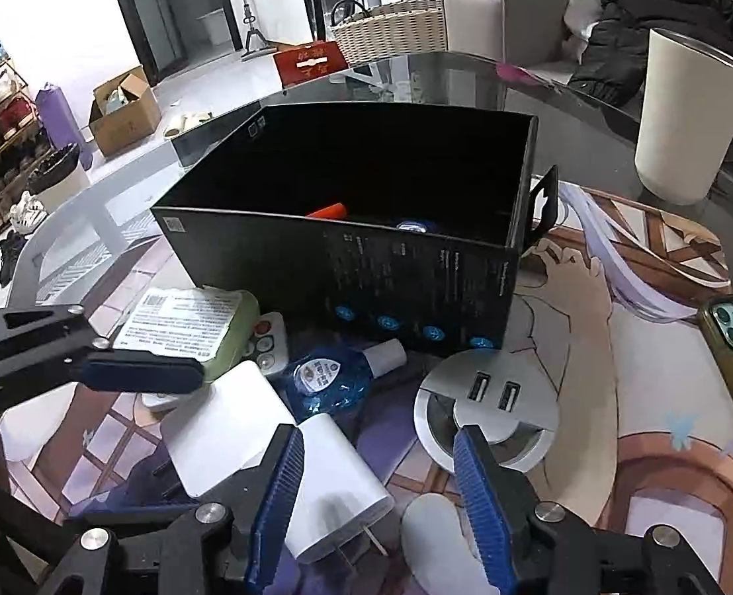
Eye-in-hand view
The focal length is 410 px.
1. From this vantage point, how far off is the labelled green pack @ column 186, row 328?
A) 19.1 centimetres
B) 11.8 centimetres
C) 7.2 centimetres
A)
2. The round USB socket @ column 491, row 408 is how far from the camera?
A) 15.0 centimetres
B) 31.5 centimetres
A)
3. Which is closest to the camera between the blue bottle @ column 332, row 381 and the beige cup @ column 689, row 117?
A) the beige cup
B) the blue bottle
B)
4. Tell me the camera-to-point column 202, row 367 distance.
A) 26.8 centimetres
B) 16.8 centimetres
B)
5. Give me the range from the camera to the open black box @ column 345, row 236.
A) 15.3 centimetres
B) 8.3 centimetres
A)
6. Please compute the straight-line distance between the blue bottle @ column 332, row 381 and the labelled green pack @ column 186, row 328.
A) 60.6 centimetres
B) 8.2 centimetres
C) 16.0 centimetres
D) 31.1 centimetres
B)
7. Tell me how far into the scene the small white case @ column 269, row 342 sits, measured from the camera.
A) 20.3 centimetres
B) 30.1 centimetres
A)
